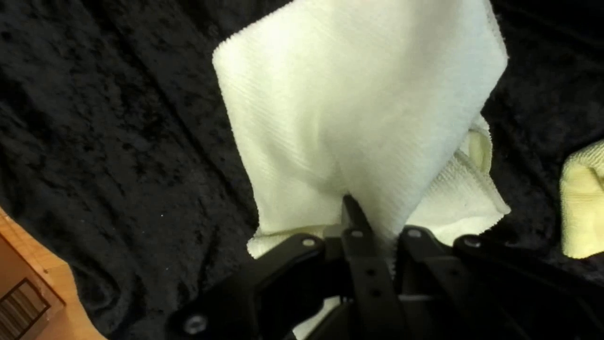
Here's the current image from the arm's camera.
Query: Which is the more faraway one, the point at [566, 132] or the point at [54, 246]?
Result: point at [54, 246]
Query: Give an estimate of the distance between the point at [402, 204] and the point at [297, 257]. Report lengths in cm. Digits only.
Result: 4.7
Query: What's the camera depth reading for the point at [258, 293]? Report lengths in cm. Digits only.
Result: 9.6
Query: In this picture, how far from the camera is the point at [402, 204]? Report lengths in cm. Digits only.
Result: 13.3
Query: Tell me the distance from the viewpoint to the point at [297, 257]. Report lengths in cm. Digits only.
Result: 11.4
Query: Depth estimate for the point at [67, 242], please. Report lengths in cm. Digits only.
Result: 29.9
